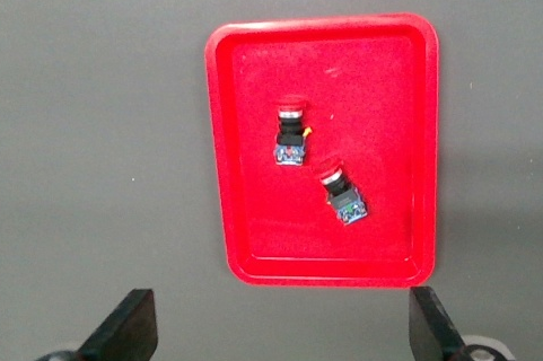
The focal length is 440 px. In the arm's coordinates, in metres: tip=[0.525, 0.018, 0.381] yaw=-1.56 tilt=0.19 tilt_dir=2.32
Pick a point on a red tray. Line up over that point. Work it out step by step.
Red tray: at (365, 72)
Going straight down, the gripper lands at: (346, 134)
Error right in the picture ~ 0.023 m
Error up in the picture ~ 0.075 m
Picture right, in the arm's axes = (cos(yaw), sin(yaw)) = (cos(-1.56), sin(-1.56)) = (0.011, -1.000)
Picture up, in the arm's axes = (-sin(yaw), cos(yaw)) = (1.000, 0.011)
Move = error right * picture right + error up * picture up = 0.023 * (0.011, -1.000) + 0.075 * (1.000, 0.011) = (0.075, -0.022) m
Target = tip + move = (0.525, 0.018) + (0.075, -0.022) = (0.600, -0.004) m
Length of the move = sqrt(0.075**2 + (-0.022)**2) = 0.078 m
Lined up before moving (within 0.02 m)? 0.078 >= 0.02, so no
